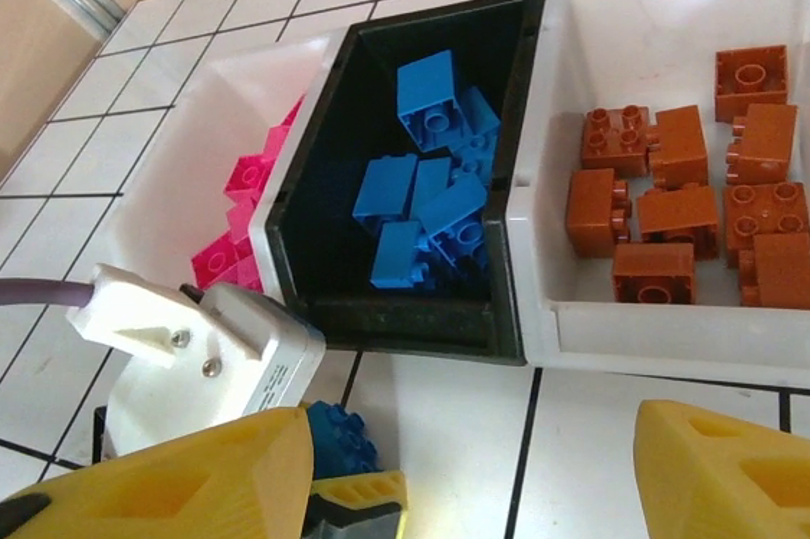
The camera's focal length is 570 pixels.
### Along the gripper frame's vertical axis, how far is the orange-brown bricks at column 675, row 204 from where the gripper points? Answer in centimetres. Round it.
In the gripper's own frame, the vertical correction needed to align with the orange-brown bricks at column 675, row 204 is 3 centimetres down.

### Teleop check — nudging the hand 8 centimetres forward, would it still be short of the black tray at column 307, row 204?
yep

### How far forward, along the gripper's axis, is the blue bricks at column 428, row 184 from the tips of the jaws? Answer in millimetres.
The forward offset of the blue bricks at column 428, row 184 from the gripper's fingertips along the gripper's axis is 210 millimetres.

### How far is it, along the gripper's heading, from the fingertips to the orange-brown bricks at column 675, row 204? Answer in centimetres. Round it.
The fingertips would draw level with the orange-brown bricks at column 675, row 204 after a forward move of 15 centimetres.

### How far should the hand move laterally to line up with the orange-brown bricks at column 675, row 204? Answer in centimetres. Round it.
The left-right offset of the orange-brown bricks at column 675, row 204 with respect to the end effector is 9 centimetres right.

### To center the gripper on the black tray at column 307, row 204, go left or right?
The lateral correction needed for the black tray at column 307, row 204 is to the left.

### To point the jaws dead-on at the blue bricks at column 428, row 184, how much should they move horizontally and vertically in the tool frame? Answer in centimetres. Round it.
The sideways and vertical offset from the gripper's axis to the blue bricks at column 428, row 184 is 2 centimetres left and 4 centimetres down.

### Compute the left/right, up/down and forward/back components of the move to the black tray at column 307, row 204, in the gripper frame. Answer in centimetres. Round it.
The hand-frame displacement from the fingertips to the black tray at column 307, row 204 is 8 centimetres left, 4 centimetres down and 19 centimetres forward.

